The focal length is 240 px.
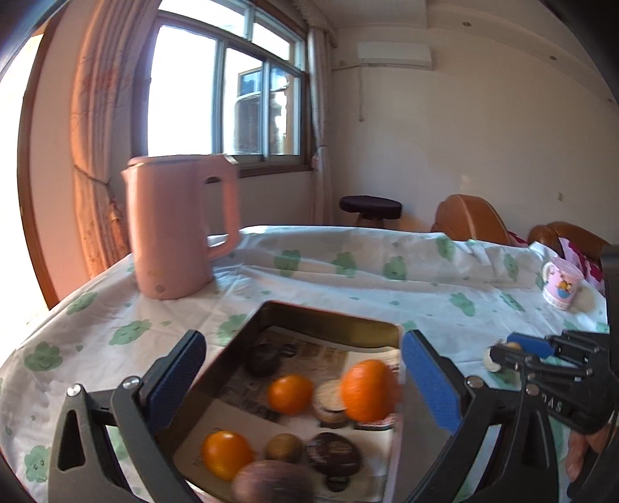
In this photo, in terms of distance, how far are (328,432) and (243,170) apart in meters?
1.545

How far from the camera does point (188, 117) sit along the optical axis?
1.036m

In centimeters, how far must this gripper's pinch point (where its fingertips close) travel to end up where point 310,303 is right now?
19.4

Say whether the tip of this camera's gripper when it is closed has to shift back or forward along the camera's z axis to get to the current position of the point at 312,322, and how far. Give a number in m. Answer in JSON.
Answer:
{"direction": "forward", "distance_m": 0.118}

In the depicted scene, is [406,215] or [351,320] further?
[406,215]

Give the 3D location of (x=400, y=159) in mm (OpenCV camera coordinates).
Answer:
(1015, -1099, 2138)

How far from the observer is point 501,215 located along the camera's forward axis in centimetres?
181.0

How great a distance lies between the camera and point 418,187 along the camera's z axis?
2161 millimetres

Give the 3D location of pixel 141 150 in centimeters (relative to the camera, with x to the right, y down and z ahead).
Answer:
(-71.2, -50.6, 77.9)

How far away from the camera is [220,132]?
122.7 cm

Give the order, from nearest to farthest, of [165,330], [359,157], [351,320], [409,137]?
[351,320]
[165,330]
[409,137]
[359,157]

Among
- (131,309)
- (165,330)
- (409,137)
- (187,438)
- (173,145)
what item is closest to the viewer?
(187,438)

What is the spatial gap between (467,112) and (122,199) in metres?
2.877

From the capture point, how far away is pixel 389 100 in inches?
75.73

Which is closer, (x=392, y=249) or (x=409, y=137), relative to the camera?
(x=392, y=249)

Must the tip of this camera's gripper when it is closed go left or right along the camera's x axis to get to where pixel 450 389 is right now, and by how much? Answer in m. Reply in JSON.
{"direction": "right", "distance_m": 0.050}

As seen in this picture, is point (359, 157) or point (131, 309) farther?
point (359, 157)

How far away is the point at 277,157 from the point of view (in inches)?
72.78

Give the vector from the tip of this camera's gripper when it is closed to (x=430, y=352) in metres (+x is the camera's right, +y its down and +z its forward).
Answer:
(0.052, 0.001, -0.049)

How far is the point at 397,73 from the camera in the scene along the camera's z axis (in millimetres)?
1742

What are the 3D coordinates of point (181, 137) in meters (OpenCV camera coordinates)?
(-0.668, -0.700, 1.045)

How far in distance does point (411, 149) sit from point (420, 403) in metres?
2.507

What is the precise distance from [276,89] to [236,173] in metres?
1.910

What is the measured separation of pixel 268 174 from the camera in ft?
5.583

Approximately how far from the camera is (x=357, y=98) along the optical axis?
204.8cm

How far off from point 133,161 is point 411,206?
2.493 m

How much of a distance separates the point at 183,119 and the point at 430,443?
151.1 centimetres
